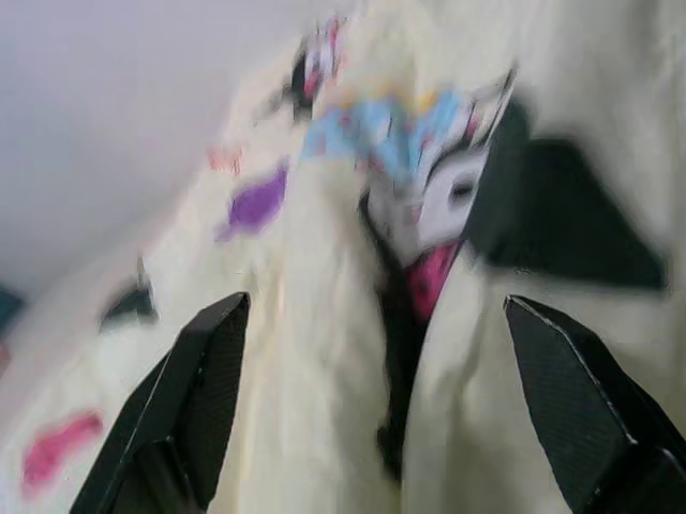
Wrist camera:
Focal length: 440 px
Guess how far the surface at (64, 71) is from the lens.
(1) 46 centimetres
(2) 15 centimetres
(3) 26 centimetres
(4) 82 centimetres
4

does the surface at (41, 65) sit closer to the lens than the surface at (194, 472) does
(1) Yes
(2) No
2

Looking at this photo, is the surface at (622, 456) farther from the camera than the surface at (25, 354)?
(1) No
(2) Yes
1

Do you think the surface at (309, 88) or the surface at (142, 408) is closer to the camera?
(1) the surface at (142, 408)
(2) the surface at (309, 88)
1

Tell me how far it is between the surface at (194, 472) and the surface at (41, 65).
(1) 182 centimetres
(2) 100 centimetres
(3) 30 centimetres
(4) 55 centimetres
2

